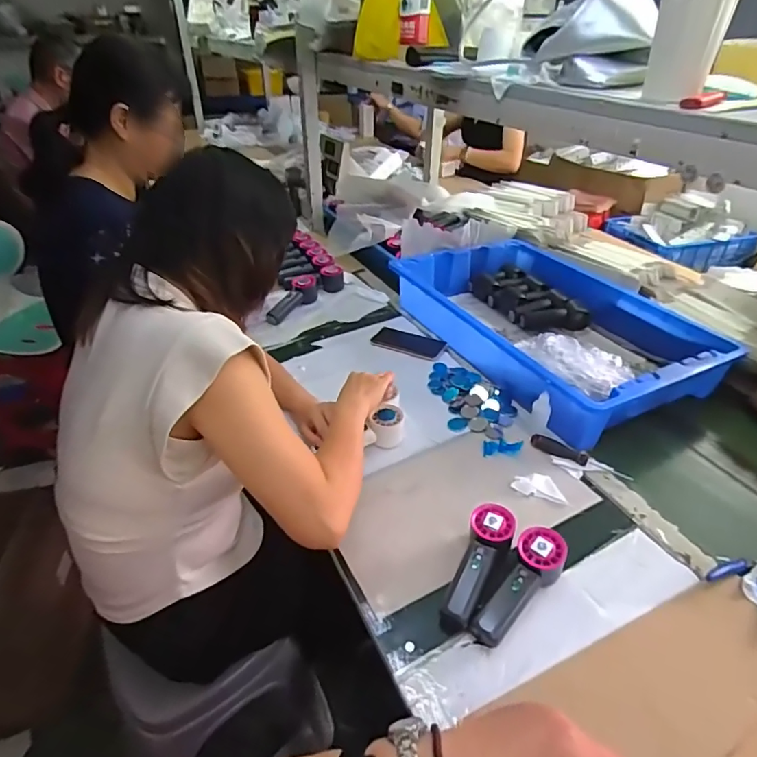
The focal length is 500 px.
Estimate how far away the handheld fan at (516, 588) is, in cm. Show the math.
Edges: (554, 530), (489, 646)
True size ≈ 16.1 cm
Size in pixels = √((554 − 489)² + (646 − 530)²) = 133 px
Distance from the camera = focal length × true size ÷ size in pixels = 500 × 16.1 ÷ 133 = 60.5 cm
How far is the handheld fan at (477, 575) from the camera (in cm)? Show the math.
Edges: (496, 503), (454, 633)
True size ≈ 17.2 cm
Size in pixels = √((496 − 454)² + (633 − 503)²) = 137 px
Distance from the camera = focal length × true size ÷ size in pixels = 500 × 17.2 ÷ 137 = 62.8 cm
